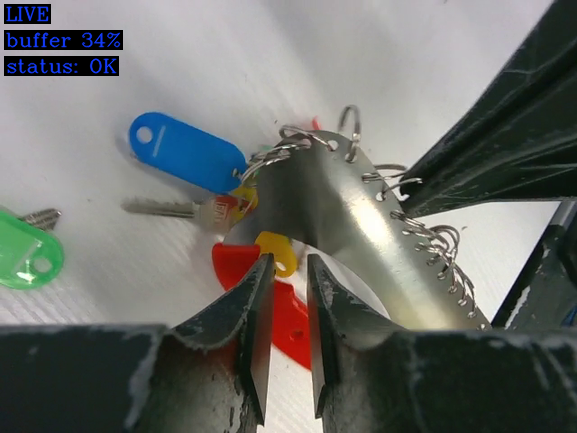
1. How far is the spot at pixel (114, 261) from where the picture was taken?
14.3 cm
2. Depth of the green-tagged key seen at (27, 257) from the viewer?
12.5 cm
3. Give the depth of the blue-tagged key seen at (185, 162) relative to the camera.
15.3 cm
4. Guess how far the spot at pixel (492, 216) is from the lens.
26.7 cm
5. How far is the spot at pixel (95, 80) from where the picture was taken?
14.4 cm
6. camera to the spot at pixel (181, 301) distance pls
15.4 cm
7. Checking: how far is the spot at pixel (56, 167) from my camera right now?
13.5 cm
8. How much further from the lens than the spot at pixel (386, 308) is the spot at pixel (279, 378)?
3.5 cm
